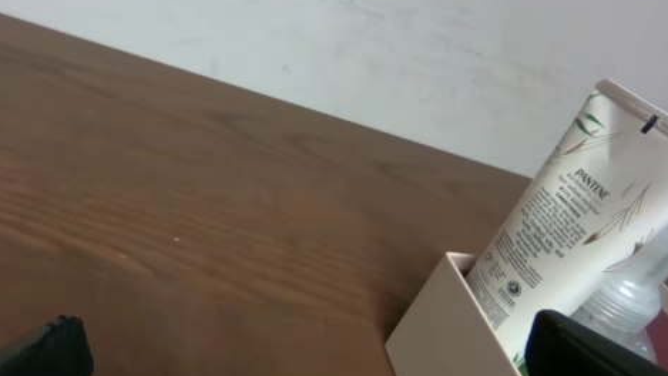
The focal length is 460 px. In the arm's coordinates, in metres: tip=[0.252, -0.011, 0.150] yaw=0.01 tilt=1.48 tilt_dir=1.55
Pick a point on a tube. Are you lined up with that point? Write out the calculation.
Tube: at (630, 167)
Where the gripper would land if lowered vertically: below the picture
Offset right in the picture ~ 0.148 m
Offset up in the picture ~ 0.113 m
Picture right, in the arm's axes = (cos(yaw), sin(yaw)) = (cos(0.01), sin(0.01)) = (1.000, 0.010)
Picture up, in the arm's axes = (-sin(yaw), cos(yaw)) = (-0.010, 1.000)
Move = offset right * picture right + offset up * picture up = 0.148 * (1.000, 0.010) + 0.113 * (-0.010, 1.000) = (0.147, 0.114) m
New position = tip + move = (0.252, -0.011) + (0.147, 0.114) = (0.399, 0.103) m
Distance to move = sqrt(0.147**2 + 0.114**2) = 0.186 m
Lined up (within 0.02 m)? 0.186 >= 0.02, so no
